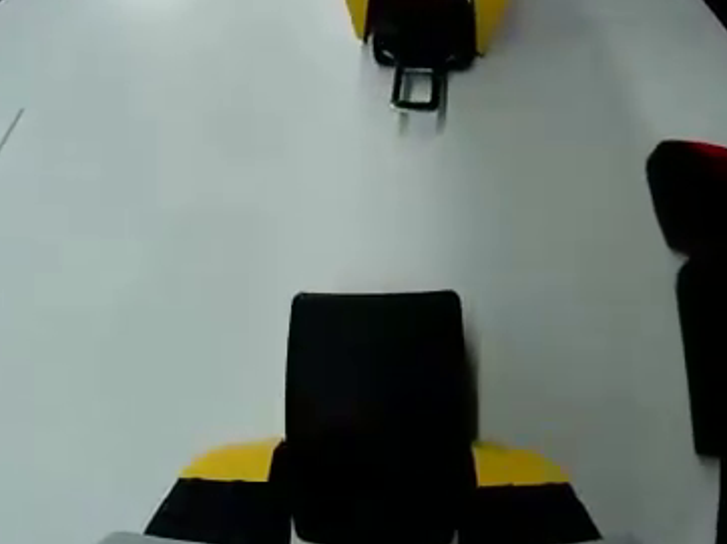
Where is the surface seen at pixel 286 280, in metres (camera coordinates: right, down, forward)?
(-0.029, 0.003, 0.159)

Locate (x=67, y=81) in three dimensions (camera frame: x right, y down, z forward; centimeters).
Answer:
(-23.0, -14.1, 24.4)

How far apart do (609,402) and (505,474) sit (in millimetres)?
68

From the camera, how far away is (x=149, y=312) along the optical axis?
15.9 cm

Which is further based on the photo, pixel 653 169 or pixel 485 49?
pixel 485 49

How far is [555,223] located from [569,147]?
4.3 cm

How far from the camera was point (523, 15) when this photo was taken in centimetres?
21.3

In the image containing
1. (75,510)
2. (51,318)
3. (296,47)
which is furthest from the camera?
(296,47)

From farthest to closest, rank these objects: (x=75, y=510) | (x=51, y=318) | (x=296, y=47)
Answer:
(x=296, y=47)
(x=51, y=318)
(x=75, y=510)

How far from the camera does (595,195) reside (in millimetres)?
159

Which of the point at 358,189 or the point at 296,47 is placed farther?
the point at 296,47

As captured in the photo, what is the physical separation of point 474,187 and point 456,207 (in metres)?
0.013

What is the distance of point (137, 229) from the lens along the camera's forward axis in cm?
17.6

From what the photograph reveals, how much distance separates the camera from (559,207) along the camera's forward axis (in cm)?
15.9

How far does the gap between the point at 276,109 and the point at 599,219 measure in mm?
158

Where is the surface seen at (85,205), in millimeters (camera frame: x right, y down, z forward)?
(-146, -32, 187)

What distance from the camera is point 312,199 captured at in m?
0.172

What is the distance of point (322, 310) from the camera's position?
118 millimetres

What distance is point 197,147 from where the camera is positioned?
0.192m

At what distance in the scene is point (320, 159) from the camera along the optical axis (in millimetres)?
180

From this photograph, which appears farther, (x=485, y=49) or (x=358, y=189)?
(x=485, y=49)

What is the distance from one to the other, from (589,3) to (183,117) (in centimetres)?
27.2
